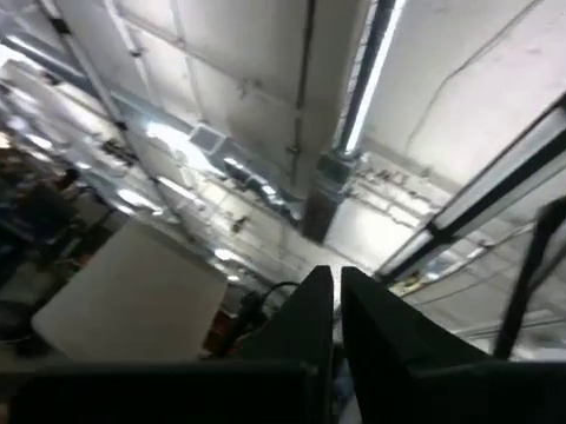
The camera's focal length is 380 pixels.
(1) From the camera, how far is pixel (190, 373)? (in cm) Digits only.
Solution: 3.4
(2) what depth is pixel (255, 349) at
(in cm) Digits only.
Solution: 6.1
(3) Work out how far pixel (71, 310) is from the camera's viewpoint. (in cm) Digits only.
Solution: 54.1
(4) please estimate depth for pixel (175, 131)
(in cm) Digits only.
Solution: 376.6
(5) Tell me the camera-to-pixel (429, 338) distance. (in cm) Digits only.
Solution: 6.3
